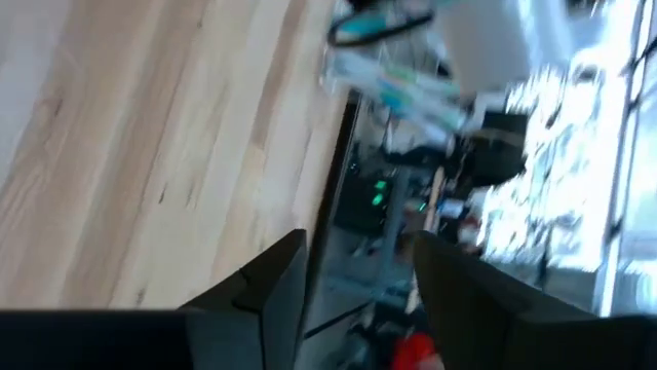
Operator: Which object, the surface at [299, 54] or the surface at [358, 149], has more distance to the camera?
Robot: That's the surface at [358, 149].
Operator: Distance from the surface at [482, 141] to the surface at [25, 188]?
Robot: approx 396.4 centimetres
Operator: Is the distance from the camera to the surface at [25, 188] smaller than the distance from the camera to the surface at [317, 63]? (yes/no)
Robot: Yes
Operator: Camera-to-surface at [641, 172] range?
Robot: Maybe 323.8 centimetres.
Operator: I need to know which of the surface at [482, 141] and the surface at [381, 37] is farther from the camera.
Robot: That would be the surface at [482, 141].
